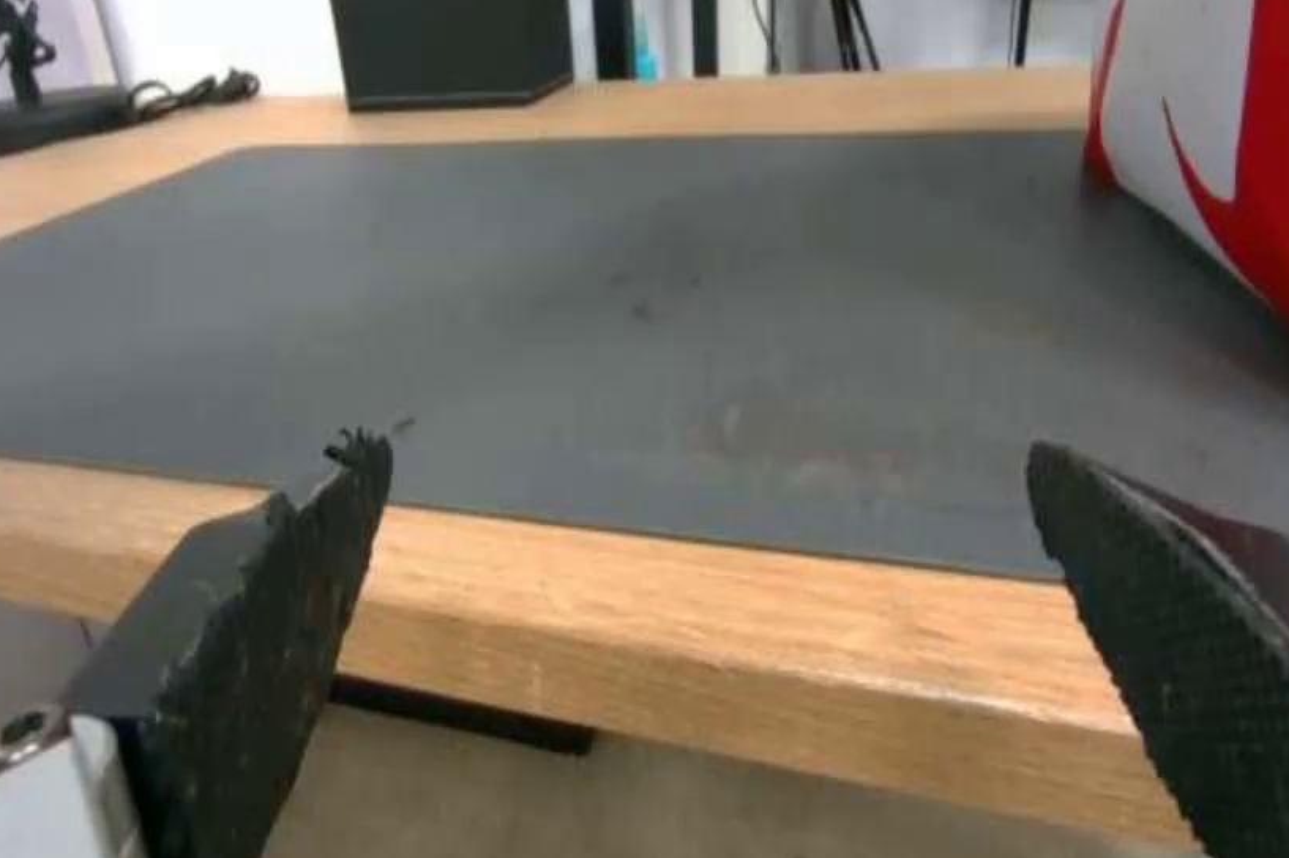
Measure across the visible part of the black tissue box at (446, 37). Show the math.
Physical size ≈ 22.3 cm
Opposite edges: (339, 48), (568, 25)
Apparent size = √((568 − 339)² + (48 − 25)²) = 230 px
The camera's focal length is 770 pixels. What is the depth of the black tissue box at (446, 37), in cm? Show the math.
Depth = focal length × physical size ÷ apparent size = 770 × 22.3 ÷ 230 = 74.7 cm
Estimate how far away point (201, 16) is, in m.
0.928
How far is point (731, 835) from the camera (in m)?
1.069
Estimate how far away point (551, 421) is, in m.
0.262
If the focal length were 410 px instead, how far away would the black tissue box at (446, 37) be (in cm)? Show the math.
Depth = focal length × physical size ÷ apparent size = 410 × 22.3 ÷ 230 = 39.8 cm
